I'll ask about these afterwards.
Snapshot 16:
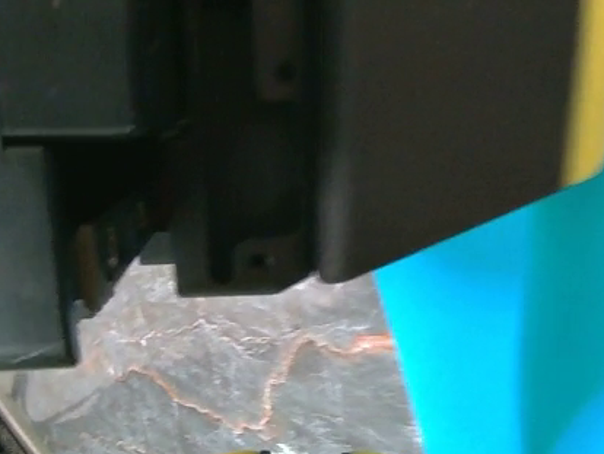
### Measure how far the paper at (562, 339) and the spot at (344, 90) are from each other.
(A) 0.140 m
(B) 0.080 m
B

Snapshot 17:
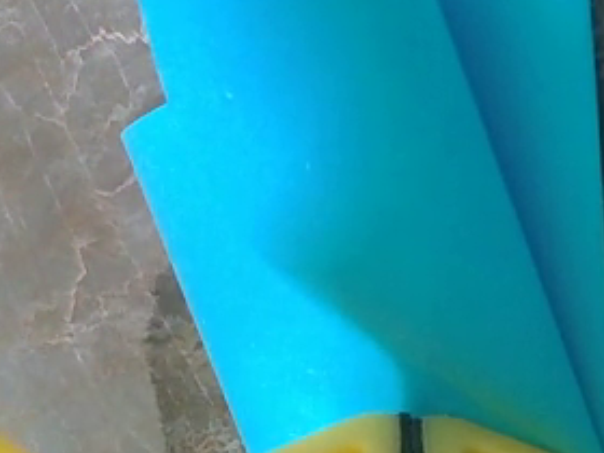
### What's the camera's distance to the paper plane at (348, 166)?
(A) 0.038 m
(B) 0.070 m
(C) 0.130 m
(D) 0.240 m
B

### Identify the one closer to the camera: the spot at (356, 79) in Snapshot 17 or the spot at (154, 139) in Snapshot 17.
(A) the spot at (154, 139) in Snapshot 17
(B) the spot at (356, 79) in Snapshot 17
B

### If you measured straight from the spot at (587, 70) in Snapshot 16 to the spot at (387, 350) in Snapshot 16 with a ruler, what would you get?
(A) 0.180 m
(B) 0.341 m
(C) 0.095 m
C

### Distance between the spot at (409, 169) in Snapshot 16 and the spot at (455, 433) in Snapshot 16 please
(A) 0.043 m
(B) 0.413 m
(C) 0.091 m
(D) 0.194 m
C

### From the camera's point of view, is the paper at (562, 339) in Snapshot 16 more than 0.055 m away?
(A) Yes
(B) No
A

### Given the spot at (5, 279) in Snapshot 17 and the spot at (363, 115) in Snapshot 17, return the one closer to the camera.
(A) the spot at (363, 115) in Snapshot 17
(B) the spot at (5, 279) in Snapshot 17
A

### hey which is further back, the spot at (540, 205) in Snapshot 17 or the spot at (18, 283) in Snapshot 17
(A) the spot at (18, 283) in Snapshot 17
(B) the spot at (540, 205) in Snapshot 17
A

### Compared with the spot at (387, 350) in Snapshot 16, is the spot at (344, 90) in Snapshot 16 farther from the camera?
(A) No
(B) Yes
A

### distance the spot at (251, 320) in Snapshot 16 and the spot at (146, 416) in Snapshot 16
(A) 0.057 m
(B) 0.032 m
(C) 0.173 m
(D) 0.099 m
D

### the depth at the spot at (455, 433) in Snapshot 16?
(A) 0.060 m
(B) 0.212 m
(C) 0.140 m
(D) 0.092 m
C

